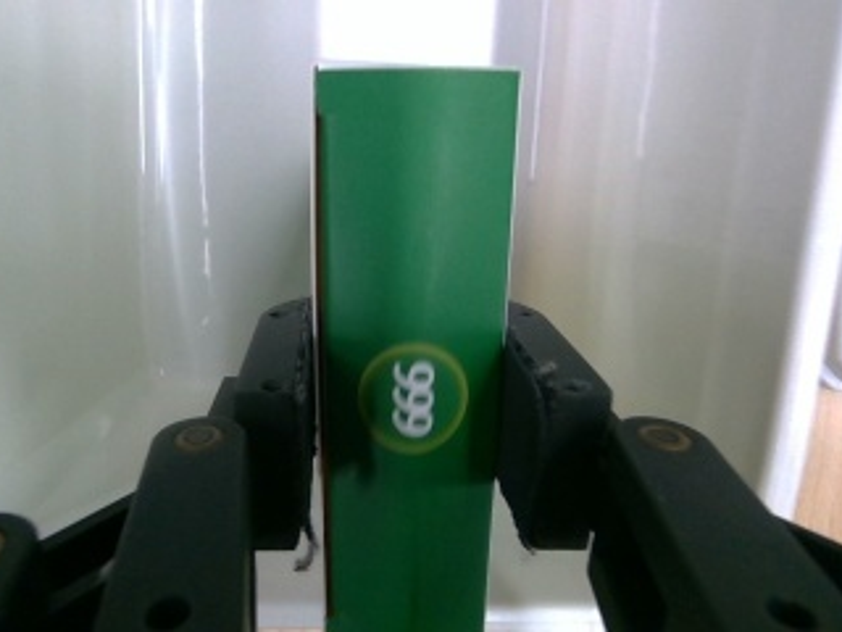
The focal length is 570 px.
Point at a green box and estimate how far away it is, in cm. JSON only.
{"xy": [417, 125], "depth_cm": 7.7}
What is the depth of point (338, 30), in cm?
20.9
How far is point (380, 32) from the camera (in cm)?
20.9
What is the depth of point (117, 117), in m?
0.209
